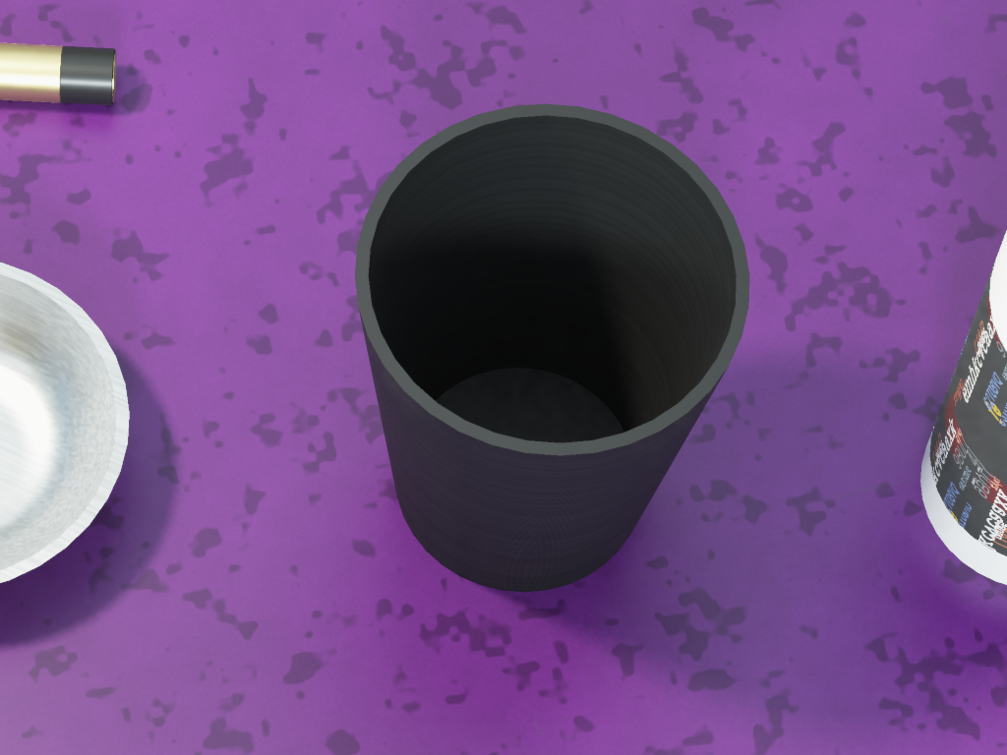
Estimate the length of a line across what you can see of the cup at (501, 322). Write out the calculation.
Physical span ≈ 8.4 cm
Edges: (359, 240), (689, 431)
Span in the image = √((689 - 359)² + (431 - 240)²) = 381 px
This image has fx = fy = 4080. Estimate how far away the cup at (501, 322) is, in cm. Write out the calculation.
Depth = focal length · physical span / span in the image = 4080 · 8.4 / 381 = 90.0 cm
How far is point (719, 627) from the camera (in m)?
0.977
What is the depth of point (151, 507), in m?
0.982
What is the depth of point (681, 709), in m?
0.967
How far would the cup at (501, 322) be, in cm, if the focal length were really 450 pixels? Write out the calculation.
Depth = focal length · physical span / span in the image = 450 · 8.4 / 381 = 9.9 cm
